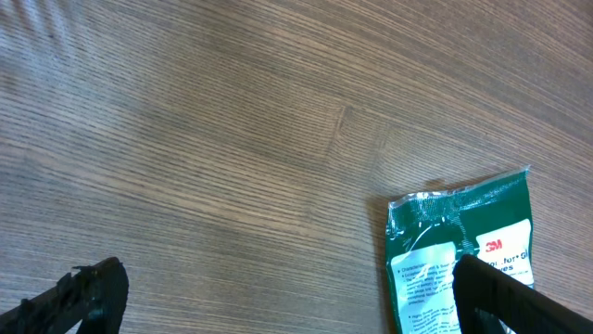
[request] How far must I push the gripper forward so the fingertips line up with the green package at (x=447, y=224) in centimeters? Return JSON.
[reply] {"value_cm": 11.1}
[request] You're trying to reach the green package. Move left or right? Return JSON.
[reply] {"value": "right"}
